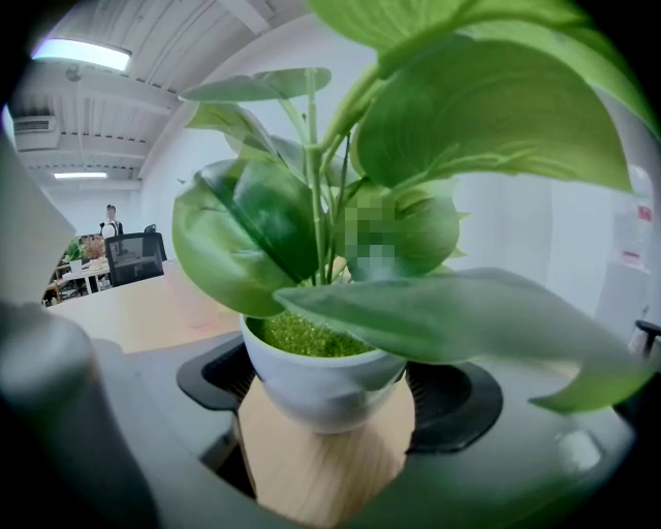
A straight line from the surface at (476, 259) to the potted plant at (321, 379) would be 0.751m long.
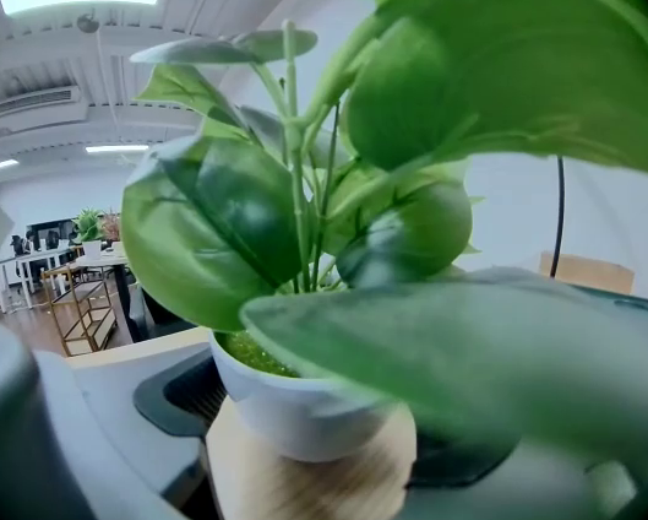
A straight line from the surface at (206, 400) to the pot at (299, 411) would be 0.061m long.
